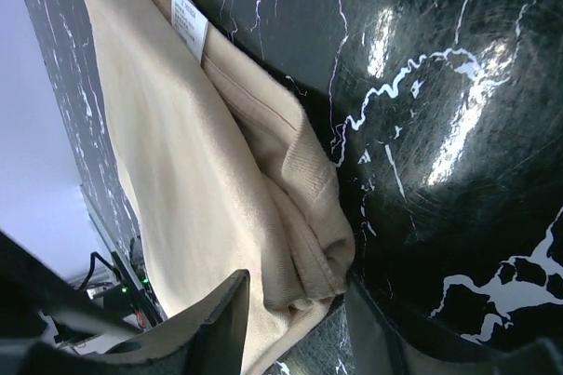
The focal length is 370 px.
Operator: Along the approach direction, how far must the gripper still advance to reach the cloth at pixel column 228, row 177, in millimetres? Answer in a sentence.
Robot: The gripper's remaining advance to be level with the cloth at pixel column 228, row 177 is 28 millimetres.
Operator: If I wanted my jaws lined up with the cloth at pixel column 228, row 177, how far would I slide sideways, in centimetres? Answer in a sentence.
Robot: The horizontal offset in the image from the tool tip to the cloth at pixel column 228, row 177 is 2.7 centimetres to the left.
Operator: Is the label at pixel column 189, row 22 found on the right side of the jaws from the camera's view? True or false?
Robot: false
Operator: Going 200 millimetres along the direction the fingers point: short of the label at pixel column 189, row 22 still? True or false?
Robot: false
